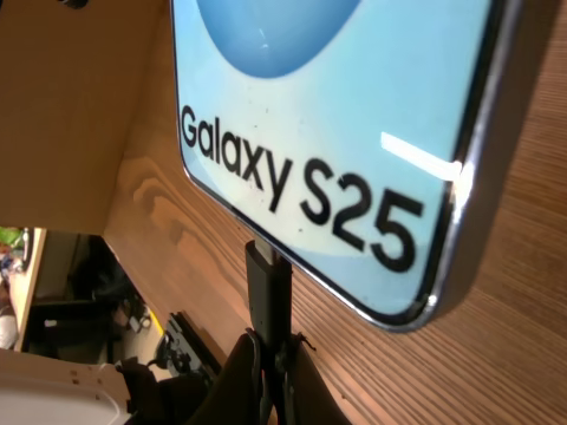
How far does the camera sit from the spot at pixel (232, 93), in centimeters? Roughly 6.3 cm.
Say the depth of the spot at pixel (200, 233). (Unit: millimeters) The camera is 585 mm from the spot at pixel (200, 233).
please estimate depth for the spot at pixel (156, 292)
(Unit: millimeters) It's roughly 667 mm from the lens.
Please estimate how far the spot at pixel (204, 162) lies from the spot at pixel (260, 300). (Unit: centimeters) Estimated: 3.2 cm.
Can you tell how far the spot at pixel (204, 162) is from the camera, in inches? I'd say 3.1 in.
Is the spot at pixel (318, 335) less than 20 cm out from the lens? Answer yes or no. No.
